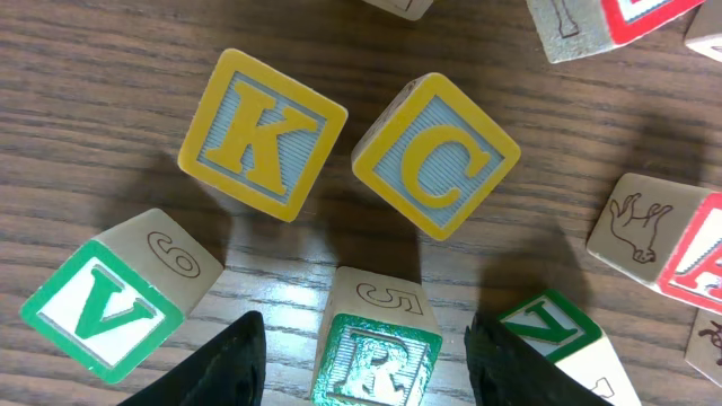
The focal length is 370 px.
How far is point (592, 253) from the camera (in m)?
0.120
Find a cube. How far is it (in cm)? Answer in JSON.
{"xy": [124, 291], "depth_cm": 8.9}
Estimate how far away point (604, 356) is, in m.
0.099
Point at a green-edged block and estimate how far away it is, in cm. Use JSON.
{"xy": [96, 309], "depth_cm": 9.0}
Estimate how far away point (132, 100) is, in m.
0.108
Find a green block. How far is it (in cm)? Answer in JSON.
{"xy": [549, 323], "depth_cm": 11.2}
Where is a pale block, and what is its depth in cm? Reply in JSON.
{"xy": [434, 156], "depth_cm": 8.5}
